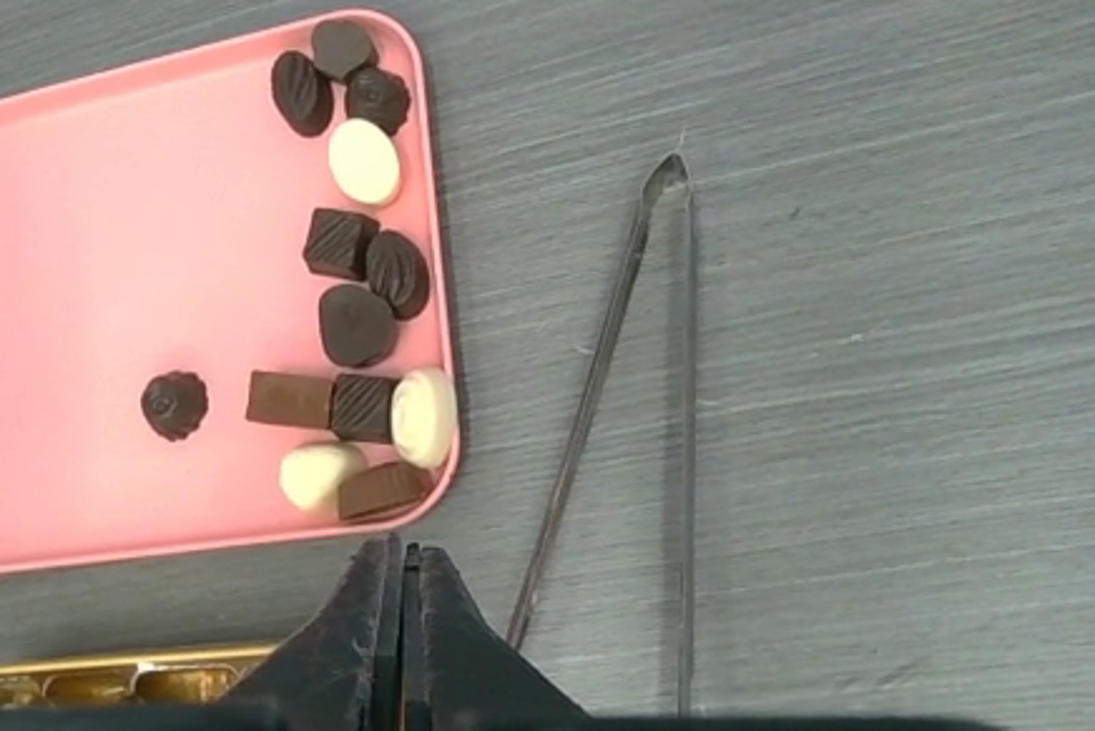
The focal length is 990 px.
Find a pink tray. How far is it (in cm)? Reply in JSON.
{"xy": [43, 249], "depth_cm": 45.2}
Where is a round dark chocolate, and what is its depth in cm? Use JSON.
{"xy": [355, 320], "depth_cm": 38.9}
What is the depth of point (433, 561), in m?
0.130
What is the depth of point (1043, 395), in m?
0.337
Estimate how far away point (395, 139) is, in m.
0.410
